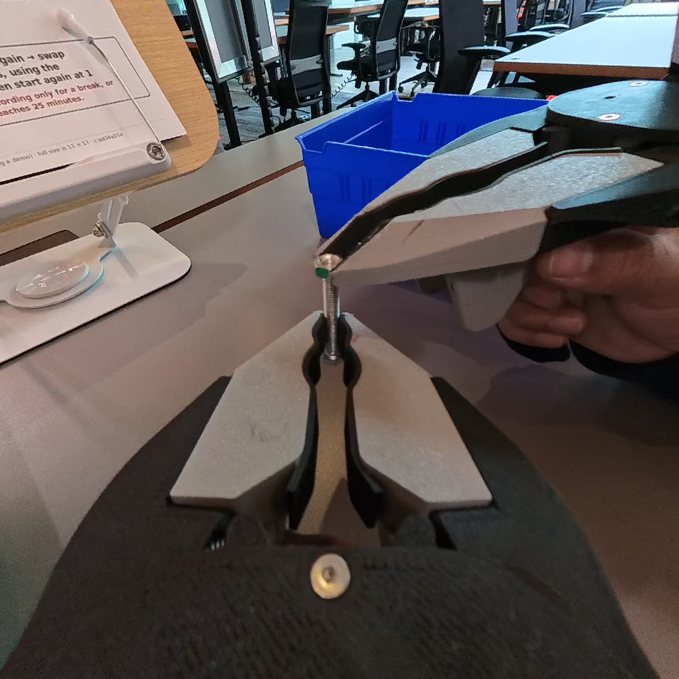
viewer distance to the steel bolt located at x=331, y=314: 0.125 m
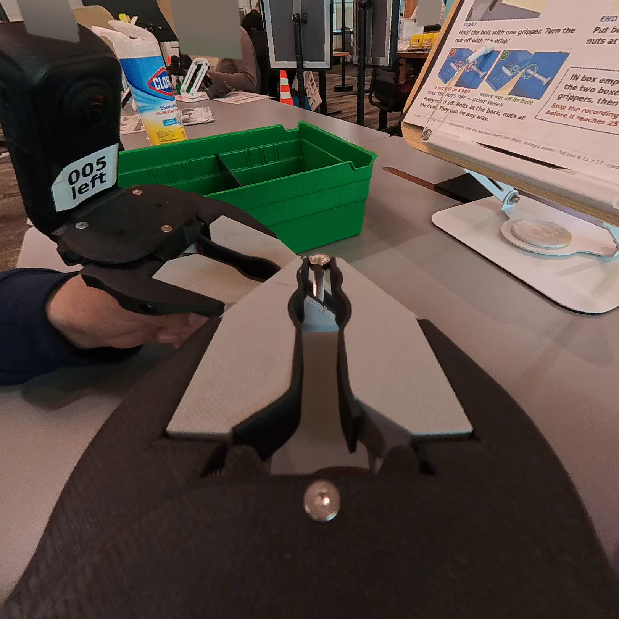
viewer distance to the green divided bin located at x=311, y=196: 0.325 m
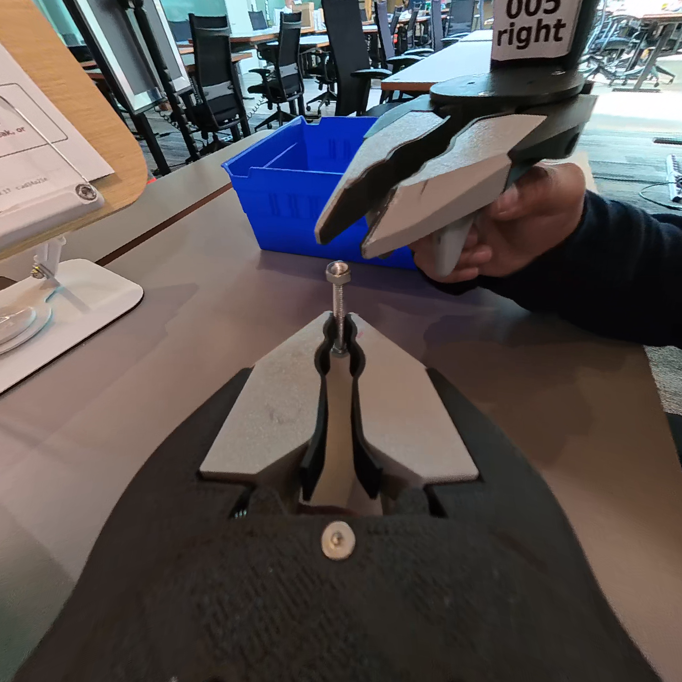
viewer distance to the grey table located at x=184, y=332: 0.282 m
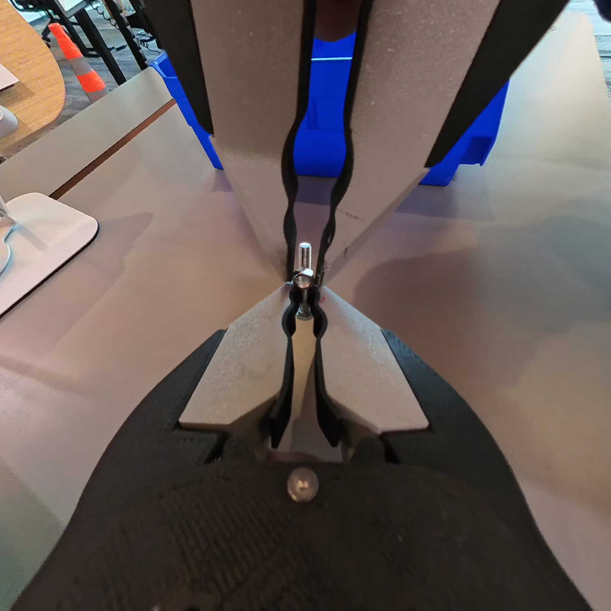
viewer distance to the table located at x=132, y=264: 0.248 m
